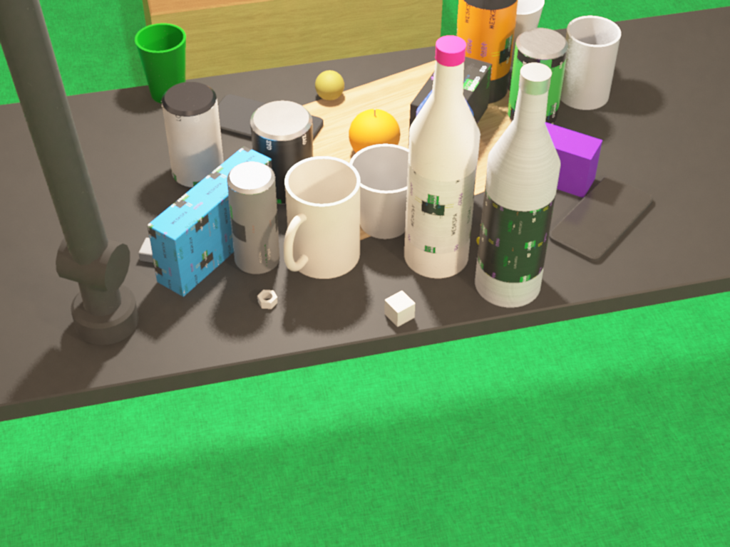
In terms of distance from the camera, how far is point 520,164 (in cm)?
121.3

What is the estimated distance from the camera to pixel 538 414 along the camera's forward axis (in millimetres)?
2409

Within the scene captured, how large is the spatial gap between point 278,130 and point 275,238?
5.27 inches

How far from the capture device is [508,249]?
4.232 feet

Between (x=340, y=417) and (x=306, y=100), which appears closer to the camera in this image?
(x=306, y=100)

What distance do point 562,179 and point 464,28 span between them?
242 millimetres

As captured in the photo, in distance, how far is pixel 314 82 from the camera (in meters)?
1.647

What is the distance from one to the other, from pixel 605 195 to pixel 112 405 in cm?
129.8

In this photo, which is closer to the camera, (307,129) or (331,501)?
(307,129)

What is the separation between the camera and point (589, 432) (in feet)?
7.802

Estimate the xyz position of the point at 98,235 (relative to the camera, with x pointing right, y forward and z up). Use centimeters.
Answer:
(-27.3, 121.3, 3.9)

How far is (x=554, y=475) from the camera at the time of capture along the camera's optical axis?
230.6 centimetres

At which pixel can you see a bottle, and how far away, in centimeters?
(519, 199), 123.6 centimeters

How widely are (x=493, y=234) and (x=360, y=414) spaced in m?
1.176

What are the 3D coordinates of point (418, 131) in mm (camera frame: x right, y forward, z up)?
(56, 1261, 151)

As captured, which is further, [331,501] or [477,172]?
[331,501]

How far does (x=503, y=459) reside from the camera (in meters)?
2.331

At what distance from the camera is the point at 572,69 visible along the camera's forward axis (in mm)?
1575
